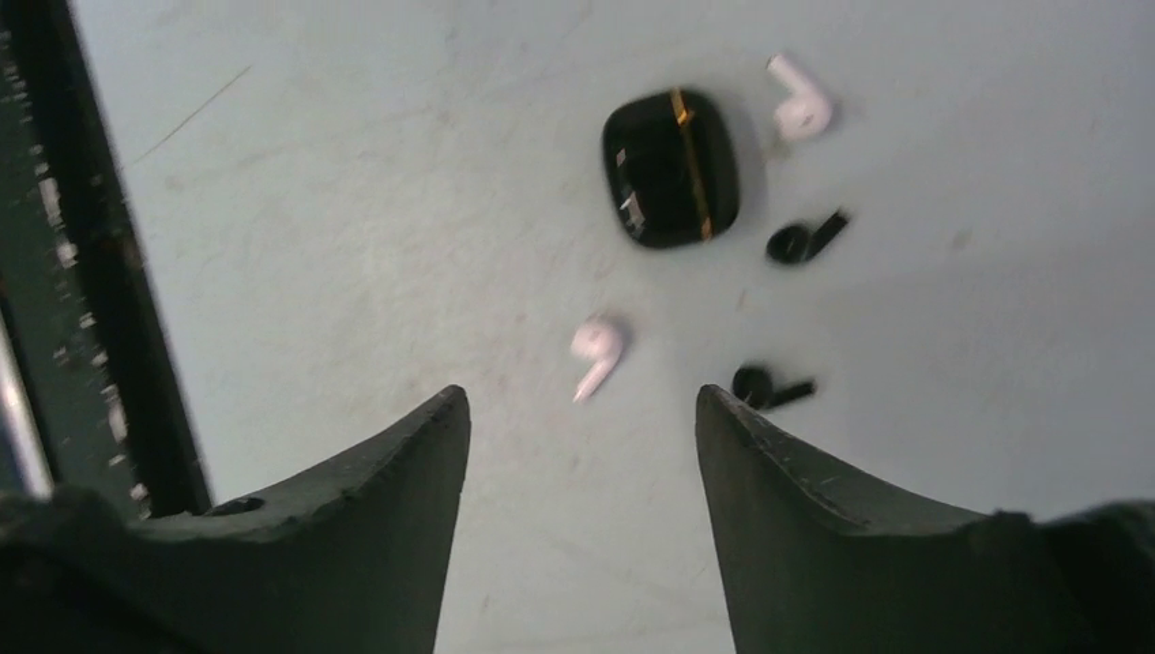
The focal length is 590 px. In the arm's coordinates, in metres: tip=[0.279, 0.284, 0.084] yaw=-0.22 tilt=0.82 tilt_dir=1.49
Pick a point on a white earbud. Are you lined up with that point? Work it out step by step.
White earbud: pixel (598, 352)
Where the gripper would land, going straight down: (608, 362)
Offset right in the picture ~ -0.004 m
Offset up in the picture ~ 0.003 m
Picture right, in the arm's axes = (cos(yaw), sin(yaw)) = (cos(-0.22), sin(-0.22)) = (0.976, -0.218)
Picture up, in the arm's axes = (-sin(yaw), cos(yaw)) = (0.218, 0.976)
Move = offset right * picture right + offset up * picture up = -0.004 * (0.976, -0.218) + 0.003 * (0.218, 0.976) = (-0.003, 0.004) m
Target = tip + move = (0.279, 0.284) + (-0.003, 0.004) = (0.276, 0.288) m
Length of the move = sqrt((-0.003)**2 + 0.004**2) = 0.005 m
Lined up (within 0.02 m)? 0.005 < 0.02, so yes
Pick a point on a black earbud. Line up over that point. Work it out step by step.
Black earbud: pixel (770, 388)
Where the gripper would land, going straight down: (608, 362)
Offset right in the picture ~ 0.058 m
Offset up in the picture ~ -0.009 m
Picture right, in the arm's axes = (cos(yaw), sin(yaw)) = (cos(-0.22), sin(-0.22)) = (0.976, -0.218)
Picture up, in the arm's axes = (-sin(yaw), cos(yaw)) = (0.218, 0.976)
Move = offset right * picture right + offset up * picture up = 0.058 * (0.976, -0.218) + (-0.009) * (0.218, 0.976) = (0.055, -0.021) m
Target = tip + move = (0.279, 0.284) + (0.055, -0.021) = (0.334, 0.263) m
Length of the move = sqrt(0.055**2 + (-0.021)**2) = 0.059 m
Lined up before moving (within 0.02 m)? 0.059 >= 0.02, so no
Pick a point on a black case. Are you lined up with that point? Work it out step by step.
Black case: pixel (673, 166)
Where the gripper would land, going straight down: (608, 362)
Offset right in the picture ~ 0.023 m
Offset up in the picture ~ 0.067 m
Picture right, in the arm's axes = (cos(yaw), sin(yaw)) = (cos(-0.22), sin(-0.22)) = (0.976, -0.218)
Picture up, in the arm's axes = (-sin(yaw), cos(yaw)) = (0.218, 0.976)
Move = offset right * picture right + offset up * picture up = 0.023 * (0.976, -0.218) + 0.067 * (0.218, 0.976) = (0.037, 0.060) m
Target = tip + move = (0.279, 0.284) + (0.037, 0.060) = (0.316, 0.344) m
Length of the move = sqrt(0.037**2 + 0.060**2) = 0.070 m
Lined up (within 0.02 m)? 0.070 >= 0.02, so no
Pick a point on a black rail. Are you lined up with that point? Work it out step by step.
Black rail: pixel (82, 273)
Where the gripper would land, going straight down: (608, 362)
Offset right in the picture ~ -0.237 m
Offset up in the picture ~ 0.035 m
Picture right, in the arm's axes = (cos(yaw), sin(yaw)) = (cos(-0.22), sin(-0.22)) = (0.976, -0.218)
Picture up, in the arm's axes = (-sin(yaw), cos(yaw)) = (0.218, 0.976)
Move = offset right * picture right + offset up * picture up = -0.237 * (0.976, -0.218) + 0.035 * (0.218, 0.976) = (-0.224, 0.086) m
Target = tip + move = (0.279, 0.284) + (-0.224, 0.086) = (0.055, 0.370) m
Length of the move = sqrt((-0.224)**2 + 0.086**2) = 0.240 m
Lined up (within 0.02 m)? 0.240 >= 0.02, so no
